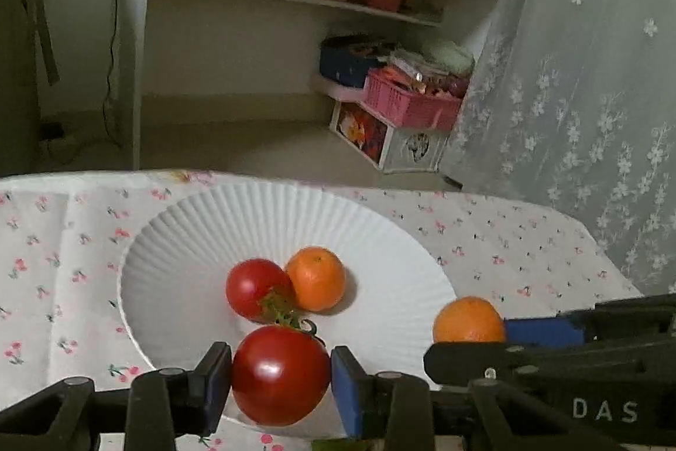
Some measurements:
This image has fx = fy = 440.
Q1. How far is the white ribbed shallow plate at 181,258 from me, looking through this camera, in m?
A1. Roughly 0.277 m

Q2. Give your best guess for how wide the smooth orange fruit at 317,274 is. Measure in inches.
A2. Roughly 1.4 in

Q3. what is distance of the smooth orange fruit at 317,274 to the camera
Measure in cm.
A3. Roughly 27.1 cm

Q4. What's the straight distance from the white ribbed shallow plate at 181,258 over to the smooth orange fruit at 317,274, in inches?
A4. Roughly 3.5 in

